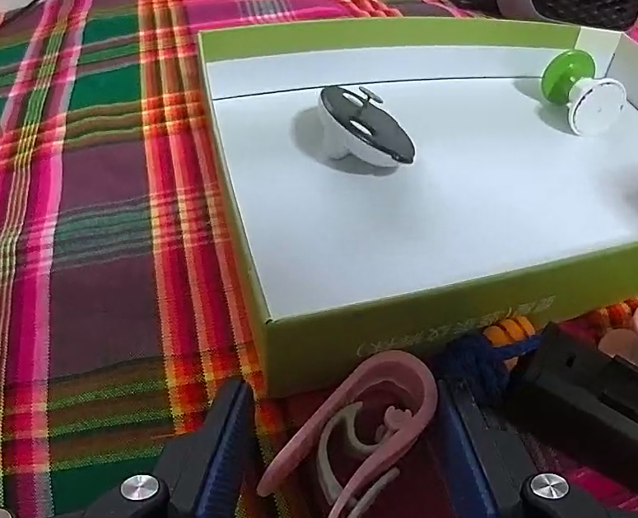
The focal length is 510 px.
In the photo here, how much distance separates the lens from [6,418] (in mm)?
119

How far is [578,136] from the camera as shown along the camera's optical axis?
21.8 centimetres

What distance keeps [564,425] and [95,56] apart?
27.7 cm

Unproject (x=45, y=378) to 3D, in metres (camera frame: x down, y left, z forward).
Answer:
(0.034, 0.079, 0.128)

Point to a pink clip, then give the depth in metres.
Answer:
[416, 379], 0.112 metres

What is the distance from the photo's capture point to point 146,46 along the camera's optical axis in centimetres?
25.3

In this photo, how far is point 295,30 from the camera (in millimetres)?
203

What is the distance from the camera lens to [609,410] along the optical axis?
109 millimetres

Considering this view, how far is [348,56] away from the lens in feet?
0.719

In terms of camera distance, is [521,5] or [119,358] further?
[521,5]

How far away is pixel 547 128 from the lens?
8.63 inches

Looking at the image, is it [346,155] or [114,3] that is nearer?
[346,155]

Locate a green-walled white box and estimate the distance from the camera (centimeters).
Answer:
[508, 306], 12.4 centimeters

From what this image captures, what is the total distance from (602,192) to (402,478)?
150mm

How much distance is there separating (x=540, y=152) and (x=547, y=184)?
0.022 meters

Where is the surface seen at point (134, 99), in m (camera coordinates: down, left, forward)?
(-0.074, 0.086, 0.217)

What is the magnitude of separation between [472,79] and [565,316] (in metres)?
0.148

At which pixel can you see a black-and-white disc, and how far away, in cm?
(365,125), 17.4 cm

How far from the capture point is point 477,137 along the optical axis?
20.8 centimetres

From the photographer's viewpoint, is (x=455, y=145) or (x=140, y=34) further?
(x=140, y=34)
